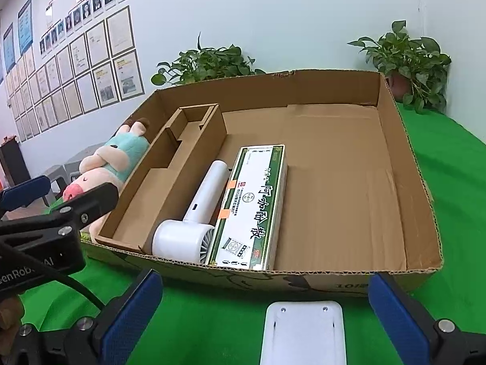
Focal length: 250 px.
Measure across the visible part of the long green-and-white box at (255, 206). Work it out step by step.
Actual size ≈ 6.9 cm
Opposite edges: (223, 201), (281, 210)
Apparent size = √((281 − 223)² + (210 − 201)²) = 59 px
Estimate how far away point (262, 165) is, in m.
0.314
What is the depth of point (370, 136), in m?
0.370
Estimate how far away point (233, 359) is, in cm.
18.9
